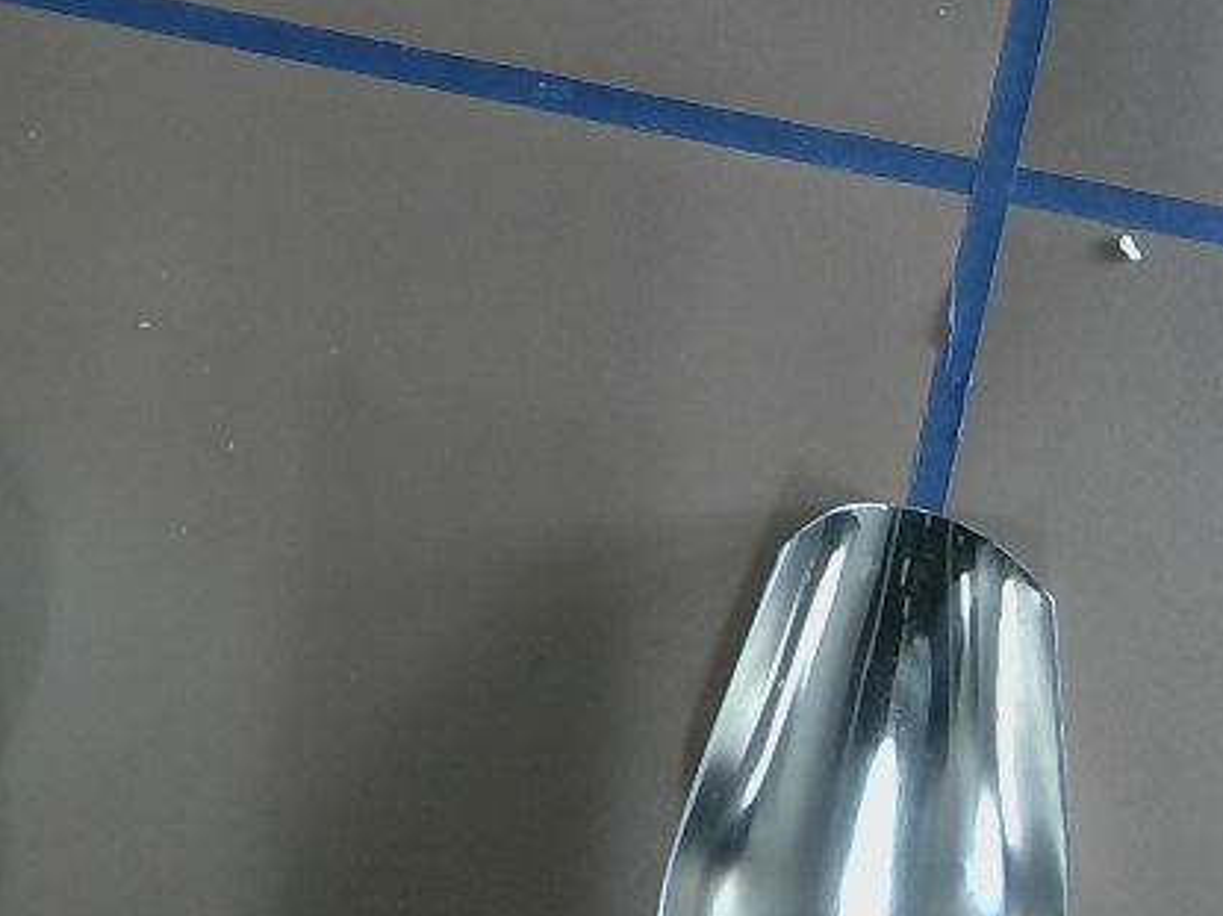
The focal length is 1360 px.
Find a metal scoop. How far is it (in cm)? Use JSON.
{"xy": [864, 876], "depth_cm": 33.2}
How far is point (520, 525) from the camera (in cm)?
36.2
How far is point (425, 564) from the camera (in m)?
0.362
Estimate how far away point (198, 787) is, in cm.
36.4
